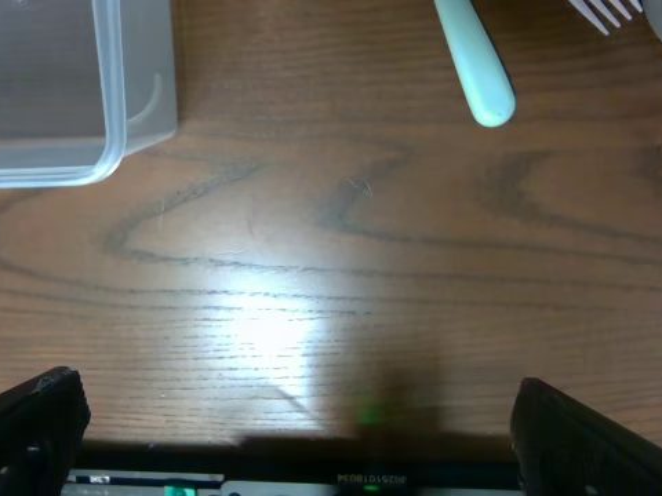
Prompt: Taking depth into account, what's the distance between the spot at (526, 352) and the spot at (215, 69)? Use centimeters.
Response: 25.0 cm

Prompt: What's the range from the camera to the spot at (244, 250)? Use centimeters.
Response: 27.1 cm

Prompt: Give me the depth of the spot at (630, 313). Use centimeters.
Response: 27.8 cm

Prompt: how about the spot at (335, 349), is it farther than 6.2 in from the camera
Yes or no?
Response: yes

